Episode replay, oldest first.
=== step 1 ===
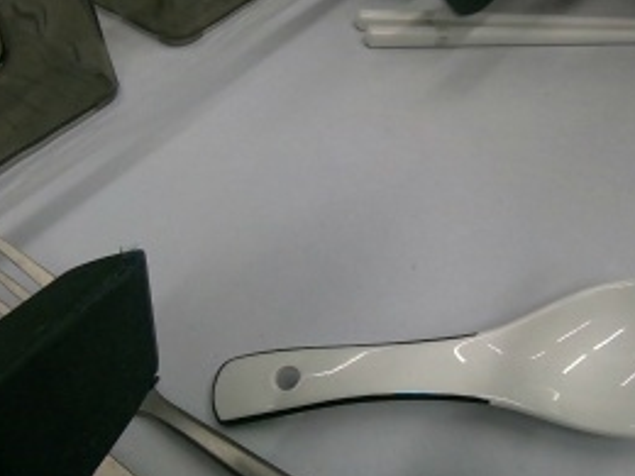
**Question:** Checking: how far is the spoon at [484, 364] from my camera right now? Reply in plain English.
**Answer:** It's roughly 13.3 centimeters from the lens.

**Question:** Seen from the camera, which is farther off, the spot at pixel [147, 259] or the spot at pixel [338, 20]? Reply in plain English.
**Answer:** The spot at pixel [338, 20] is farther.

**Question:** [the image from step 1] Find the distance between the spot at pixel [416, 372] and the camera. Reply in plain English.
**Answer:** Its depth is about 13.1 centimeters.

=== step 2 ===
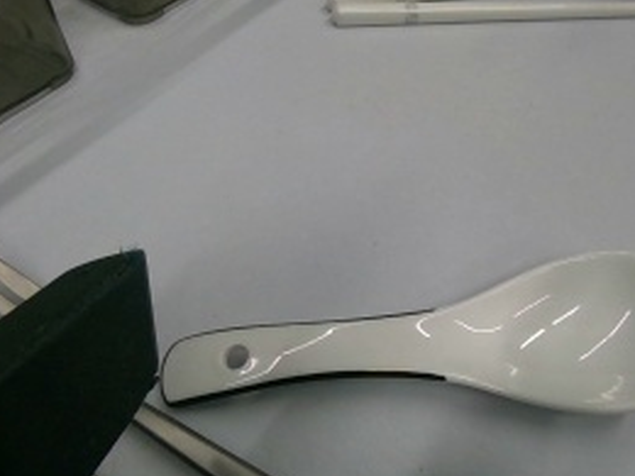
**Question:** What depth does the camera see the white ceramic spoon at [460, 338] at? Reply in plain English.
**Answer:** Close to 13.0 centimeters.

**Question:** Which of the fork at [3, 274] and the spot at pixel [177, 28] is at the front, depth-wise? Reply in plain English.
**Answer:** That would be the fork at [3, 274].

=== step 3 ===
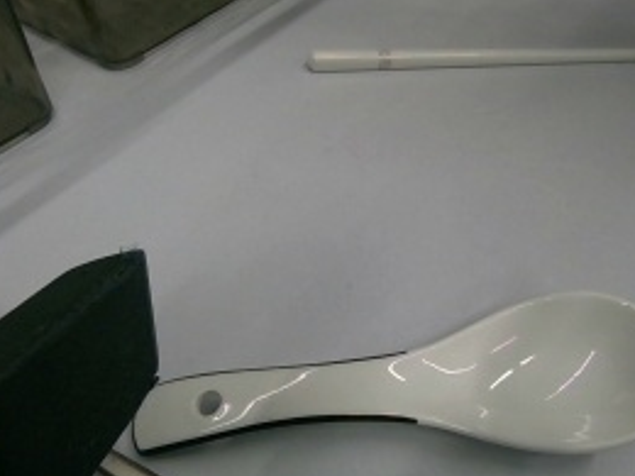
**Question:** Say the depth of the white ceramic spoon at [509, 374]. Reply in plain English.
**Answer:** About 13.5 centimeters from the camera.

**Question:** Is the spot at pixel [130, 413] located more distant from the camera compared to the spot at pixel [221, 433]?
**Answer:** no

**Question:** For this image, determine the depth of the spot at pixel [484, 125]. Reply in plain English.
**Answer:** 21.5 centimeters.

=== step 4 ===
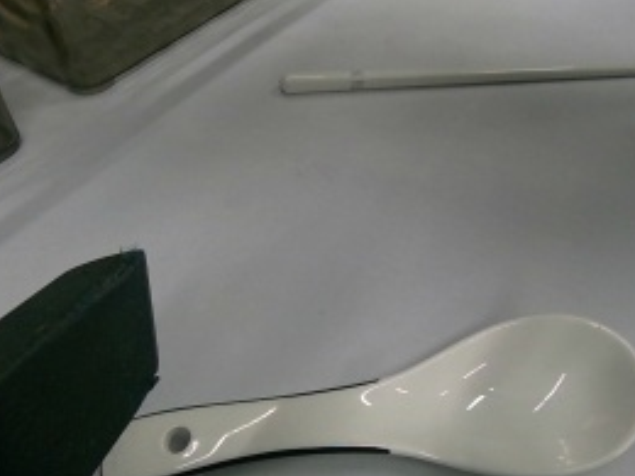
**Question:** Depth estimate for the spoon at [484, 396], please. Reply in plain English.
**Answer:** Around 13.6 centimeters.

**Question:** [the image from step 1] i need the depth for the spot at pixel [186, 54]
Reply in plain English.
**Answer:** Somewhere near 22.5 centimeters.

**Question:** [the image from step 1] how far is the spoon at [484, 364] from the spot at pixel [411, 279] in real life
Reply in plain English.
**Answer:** Roughly 3.8 centimeters in a straight line.

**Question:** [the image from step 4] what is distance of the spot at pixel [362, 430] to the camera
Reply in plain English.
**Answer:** Its depth is about 12.8 centimeters.

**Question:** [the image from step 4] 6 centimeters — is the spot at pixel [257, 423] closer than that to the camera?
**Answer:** no

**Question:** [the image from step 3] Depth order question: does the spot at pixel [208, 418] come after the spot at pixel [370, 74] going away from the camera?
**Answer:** no

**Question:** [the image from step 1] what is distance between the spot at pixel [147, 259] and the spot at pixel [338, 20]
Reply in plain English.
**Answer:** It comes to 14.4 centimeters.

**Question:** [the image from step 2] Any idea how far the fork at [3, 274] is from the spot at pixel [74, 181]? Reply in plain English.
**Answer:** Straight line: 3.6 centimeters.

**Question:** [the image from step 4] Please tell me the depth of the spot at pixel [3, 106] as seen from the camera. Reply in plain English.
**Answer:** The depth is 19.4 centimeters.

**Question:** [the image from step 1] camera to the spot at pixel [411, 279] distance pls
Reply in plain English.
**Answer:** Depth: 16.3 centimeters.

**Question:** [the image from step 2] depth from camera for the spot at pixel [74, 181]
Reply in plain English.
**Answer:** Close to 17.6 centimeters.

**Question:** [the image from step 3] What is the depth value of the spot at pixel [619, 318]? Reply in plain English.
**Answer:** Its depth is about 13.3 centimeters.

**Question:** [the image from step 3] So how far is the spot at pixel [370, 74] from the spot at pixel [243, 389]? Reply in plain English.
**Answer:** 15.7 centimeters

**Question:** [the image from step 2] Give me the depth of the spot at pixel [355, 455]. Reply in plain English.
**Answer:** Somewhere near 12.7 centimeters.

